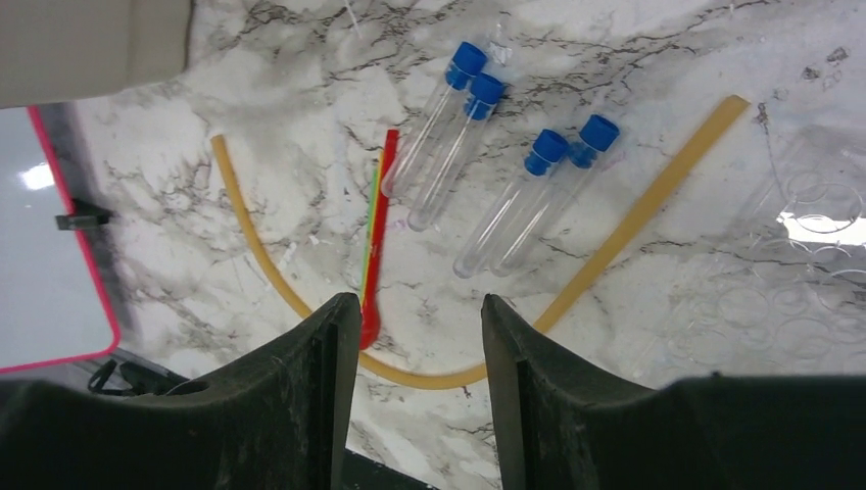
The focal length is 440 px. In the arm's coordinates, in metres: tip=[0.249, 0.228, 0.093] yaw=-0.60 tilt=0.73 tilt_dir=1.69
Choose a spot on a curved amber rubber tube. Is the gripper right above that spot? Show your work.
Curved amber rubber tube: at (633, 230)
Spot straight below the gripper: (508, 238)
Error right in the picture ≈ 0.054 m
Error up in the picture ≈ 0.013 m
Picture right, in the arm's axes = (cos(yaw), sin(yaw)) = (cos(-0.60), sin(-0.60)) = (0.825, -0.565)
Picture up, in the arm's axes = (-sin(yaw), cos(yaw)) = (0.565, 0.825)
Move = error right × picture right + error up × picture up = 0.054 × (0.825, -0.565) + 0.013 × (0.565, 0.825) = (0.052, -0.020) m
Goal = tip + move = (0.249, 0.228) + (0.052, -0.020) = (0.301, 0.208) m
Distance to move = √(0.052² + (-0.020)²) = 0.056 m
Lined up (within 0.02 m)? 0.056 ≥ 0.02, so no
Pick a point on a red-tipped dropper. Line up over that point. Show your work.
Red-tipped dropper: at (376, 255)
Spot straight below the gripper: (508, 238)
Error right in the picture ≈ -0.078 m
Error up in the picture ≈ -0.022 m
Picture right, in the arm's axes = (cos(yaw), sin(yaw)) = (cos(-0.60), sin(-0.60)) = (0.825, -0.565)
Picture up, in the arm's axes = (-sin(yaw), cos(yaw)) = (0.565, 0.825)
Move = error right × picture right + error up × picture up = -0.078 × (0.825, -0.565) + (-0.022) × (0.565, 0.825) = (-0.077, 0.026) m
Goal = tip + move = (0.249, 0.228) + (-0.077, 0.026) = (0.172, 0.254) m
Distance to move = √((-0.077)² + 0.026²) = 0.081 m
Lined up already (within 0.02 m)? 0.081 ≥ 0.02, so no
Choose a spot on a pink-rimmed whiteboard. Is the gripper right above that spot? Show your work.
Pink-rimmed whiteboard: at (47, 245)
Spot straight below the gripper: (508, 238)
Error right in the picture ≈ -0.420 m
Error up in the picture ≈ -0.061 m
Picture right, in the arm's axes = (cos(yaw), sin(yaw)) = (cos(-0.60), sin(-0.60)) = (0.825, -0.565)
Picture up, in the arm's axes = (-sin(yaw), cos(yaw)) = (0.565, 0.825)
Move = error right × picture right + error up × picture up = -0.420 × (0.825, -0.565) + (-0.061) × (0.565, 0.825) = (-0.381, 0.187) m
Goal = tip + move = (0.249, 0.228) + (-0.381, 0.187) = (-0.132, 0.415) m
Distance to move = √((-0.381)² + 0.187²) = 0.424 m
Lined up (within 0.02 m)? 0.424 ≥ 0.02, so no
